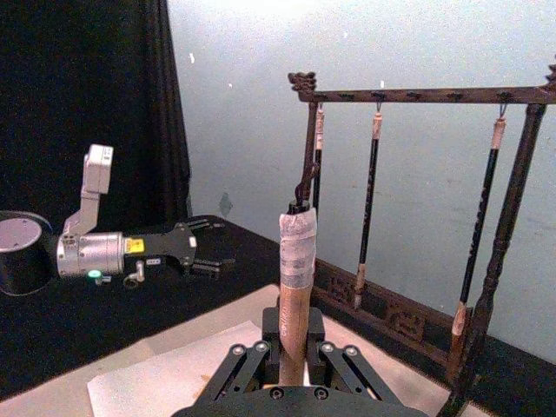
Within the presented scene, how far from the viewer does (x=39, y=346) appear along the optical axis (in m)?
0.481

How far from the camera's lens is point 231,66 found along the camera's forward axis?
0.849 meters

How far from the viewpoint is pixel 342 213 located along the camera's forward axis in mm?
680

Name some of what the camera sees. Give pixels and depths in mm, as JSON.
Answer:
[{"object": "brush handle", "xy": [295, 270], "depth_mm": 126}]

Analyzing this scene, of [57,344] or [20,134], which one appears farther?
[20,134]

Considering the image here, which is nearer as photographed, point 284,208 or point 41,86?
point 284,208

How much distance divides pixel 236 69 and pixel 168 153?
1.238 ft

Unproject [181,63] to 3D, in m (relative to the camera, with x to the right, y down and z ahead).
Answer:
(-0.286, -0.437, 1.024)

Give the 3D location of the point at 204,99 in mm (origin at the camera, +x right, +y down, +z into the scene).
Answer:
(-203, -311, 971)

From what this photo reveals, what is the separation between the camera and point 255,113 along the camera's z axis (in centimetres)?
81.8

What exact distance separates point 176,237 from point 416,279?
0.404 m

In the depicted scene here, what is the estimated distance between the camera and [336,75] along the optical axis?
0.625 meters

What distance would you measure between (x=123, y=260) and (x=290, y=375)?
374 mm

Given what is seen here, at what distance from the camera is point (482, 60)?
1.479 feet

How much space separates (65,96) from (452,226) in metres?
0.971

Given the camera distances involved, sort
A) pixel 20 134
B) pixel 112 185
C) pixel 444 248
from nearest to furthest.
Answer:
pixel 444 248
pixel 20 134
pixel 112 185

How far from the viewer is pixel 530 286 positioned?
46.1cm

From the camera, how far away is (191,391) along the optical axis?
0.401m
